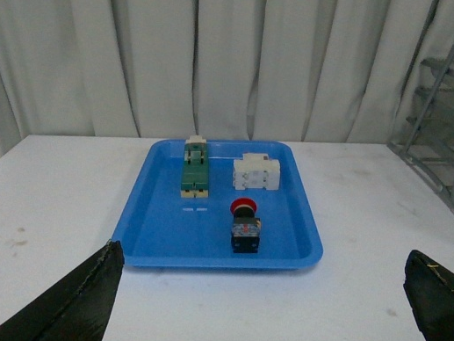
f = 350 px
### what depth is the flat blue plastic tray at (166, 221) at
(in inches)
Around 20.1 in.

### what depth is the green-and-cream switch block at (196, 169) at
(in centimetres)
Around 58.4 cm.

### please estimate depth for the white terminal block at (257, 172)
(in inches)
Around 22.6 in.

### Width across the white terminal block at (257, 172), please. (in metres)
Around 0.075 m.

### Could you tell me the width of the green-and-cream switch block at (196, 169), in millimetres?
Around 42 mm.

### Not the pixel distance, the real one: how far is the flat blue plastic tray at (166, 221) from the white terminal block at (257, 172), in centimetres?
Around 16.9 cm.

